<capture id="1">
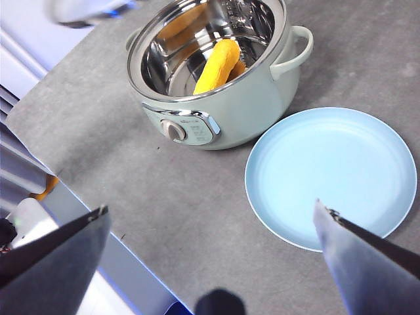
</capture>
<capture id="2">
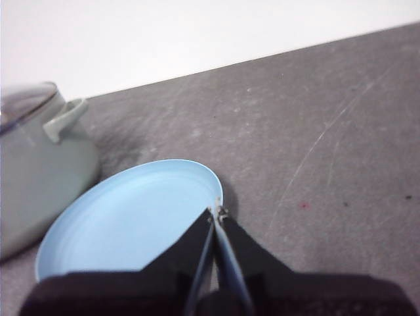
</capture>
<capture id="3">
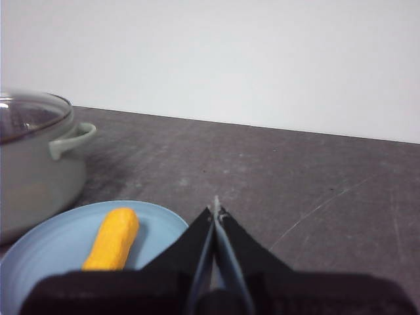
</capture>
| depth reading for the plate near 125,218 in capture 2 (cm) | 34 |
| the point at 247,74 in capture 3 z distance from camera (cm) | 72 |
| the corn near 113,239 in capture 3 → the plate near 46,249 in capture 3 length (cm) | 9 |
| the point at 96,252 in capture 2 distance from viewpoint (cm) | 31 |
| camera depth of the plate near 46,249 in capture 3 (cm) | 34 |
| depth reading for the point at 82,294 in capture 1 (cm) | 11 |
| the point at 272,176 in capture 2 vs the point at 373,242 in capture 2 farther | point at 272,176 in capture 2 |
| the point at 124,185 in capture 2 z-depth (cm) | 38 |
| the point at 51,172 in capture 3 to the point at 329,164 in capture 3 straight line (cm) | 48 |
